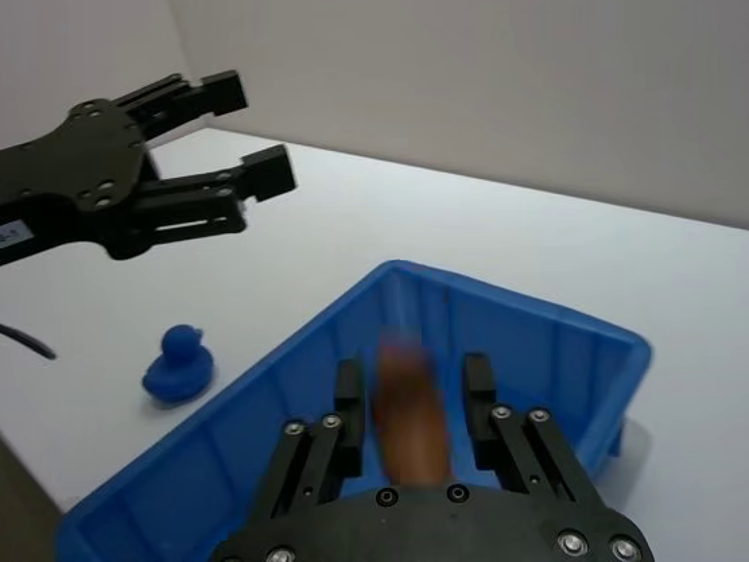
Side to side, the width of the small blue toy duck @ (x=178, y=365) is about 4 centimeters.
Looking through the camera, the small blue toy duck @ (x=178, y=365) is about 38 centimeters away.
